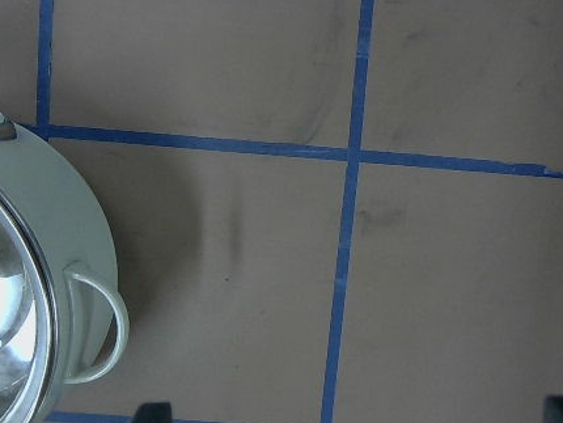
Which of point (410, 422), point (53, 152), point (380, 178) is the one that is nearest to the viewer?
point (53, 152)

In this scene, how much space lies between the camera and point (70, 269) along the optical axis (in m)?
0.379

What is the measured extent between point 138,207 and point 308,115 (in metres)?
0.153

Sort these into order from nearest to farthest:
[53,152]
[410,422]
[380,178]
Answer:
[53,152], [380,178], [410,422]

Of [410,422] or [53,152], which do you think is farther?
[410,422]

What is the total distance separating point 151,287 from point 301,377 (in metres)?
0.144

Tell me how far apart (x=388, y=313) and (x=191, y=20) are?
0.279 m

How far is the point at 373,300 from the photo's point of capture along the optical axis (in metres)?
0.494

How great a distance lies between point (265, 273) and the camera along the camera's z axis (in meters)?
0.492

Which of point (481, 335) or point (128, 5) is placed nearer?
point (128, 5)

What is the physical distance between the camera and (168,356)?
19.98 inches

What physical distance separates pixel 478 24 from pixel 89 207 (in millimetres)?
321

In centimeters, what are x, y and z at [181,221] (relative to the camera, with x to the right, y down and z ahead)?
(-7.9, 0.8, 48.7)

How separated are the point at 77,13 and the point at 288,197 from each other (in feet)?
0.697

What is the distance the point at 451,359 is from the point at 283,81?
0.265 metres

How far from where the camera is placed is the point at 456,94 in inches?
18.20

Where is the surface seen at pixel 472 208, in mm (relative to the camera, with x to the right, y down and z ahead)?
(153, -2, 478)

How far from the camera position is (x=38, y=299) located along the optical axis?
36.8cm

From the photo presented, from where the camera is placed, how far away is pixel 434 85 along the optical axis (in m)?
0.461

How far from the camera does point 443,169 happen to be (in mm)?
473

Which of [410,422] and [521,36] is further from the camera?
[410,422]

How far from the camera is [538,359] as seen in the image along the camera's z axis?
0.499 m

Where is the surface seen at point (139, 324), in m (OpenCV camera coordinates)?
(-0.115, 0.091, 0.504)
